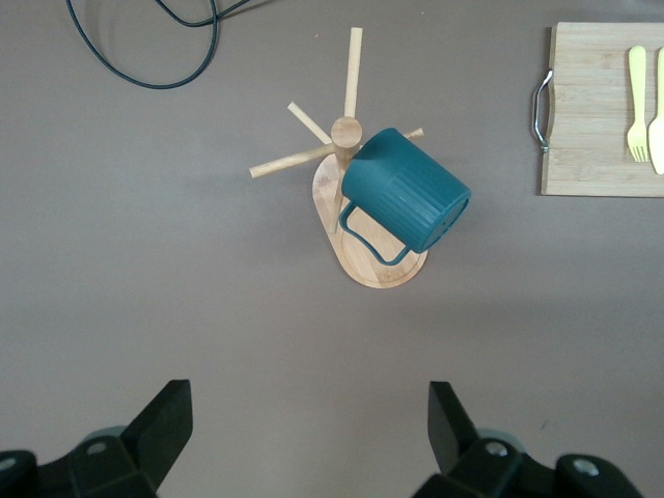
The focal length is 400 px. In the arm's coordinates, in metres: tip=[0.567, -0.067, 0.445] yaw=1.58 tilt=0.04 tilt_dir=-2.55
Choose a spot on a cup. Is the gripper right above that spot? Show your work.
Cup: pixel (416, 199)
Going straight down, the gripper lands at: (335, 278)
Offset right in the picture ≈ 0.076 m
Offset up in the picture ≈ 0.096 m
Picture right, in the arm's axes = (cos(yaw), sin(yaw)) = (cos(1.58), sin(1.58)) = (-0.009, 1.000)
Picture up, in the arm's axes = (-sin(yaw), cos(yaw)) = (-1.000, -0.009)
Move = offset right × picture right + offset up × picture up = 0.076 × (-0.009, 1.000) + 0.096 × (-1.000, -0.009) = (-0.097, 0.075) m
Target = tip + move = (0.567, -0.067) + (-0.097, 0.075) = (0.470, 0.008) m
Distance to move = √((-0.097)² + 0.075²) = 0.123 m
Lined up (within 0.02 m)? 0.123 ≥ 0.02, so no
